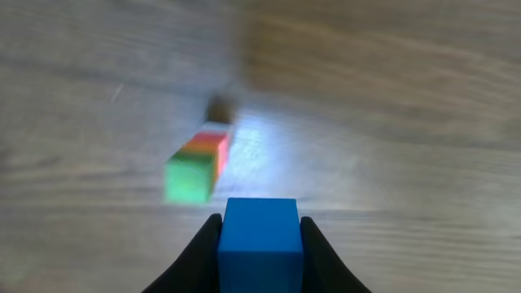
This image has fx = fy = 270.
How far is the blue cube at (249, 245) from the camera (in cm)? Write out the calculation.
Actual span ≈ 2.4 cm
Endpoints: (218, 245), (301, 245)
Span in the image = 301 - 218 = 83 px
Depth = focal length × actual span / span in the image = 270 × 2.4 / 83 = 7.8 cm
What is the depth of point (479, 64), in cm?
23.7
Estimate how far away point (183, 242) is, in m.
0.291
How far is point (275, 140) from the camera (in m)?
0.258
